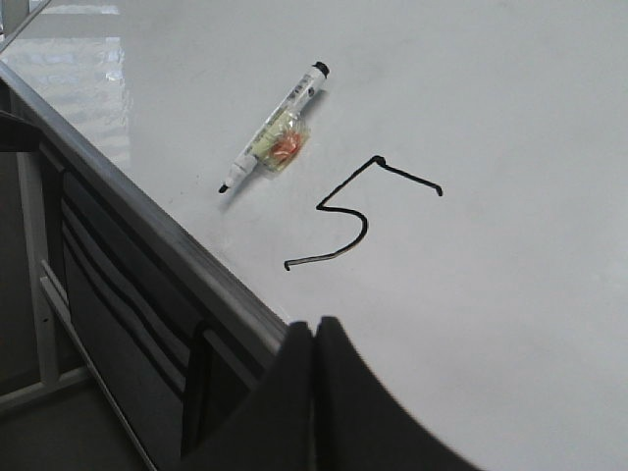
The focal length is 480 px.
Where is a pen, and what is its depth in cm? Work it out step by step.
Location: (258, 151)
Edges: (265, 122), (298, 149)
Apparent size = √((298 - 265)² + (149 - 122)²) = 43 px
Real size ≈ 3.3 cm
Distance from the camera = focal length · real size / apparent size = 480 · 3.3 / 43 = 36.8 cm
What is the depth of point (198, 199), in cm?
41.4
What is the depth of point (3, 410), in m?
1.181
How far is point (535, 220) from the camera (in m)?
0.282
